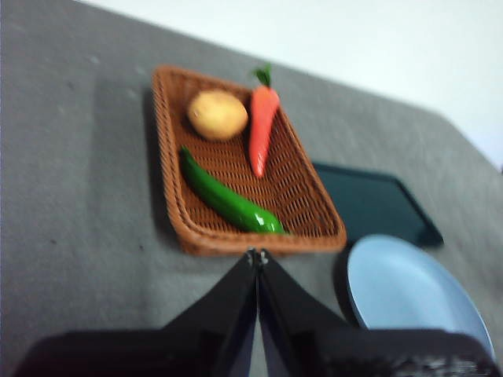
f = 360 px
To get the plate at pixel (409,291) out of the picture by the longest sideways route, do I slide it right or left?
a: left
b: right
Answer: a
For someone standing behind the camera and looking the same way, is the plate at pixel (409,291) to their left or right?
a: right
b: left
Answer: a
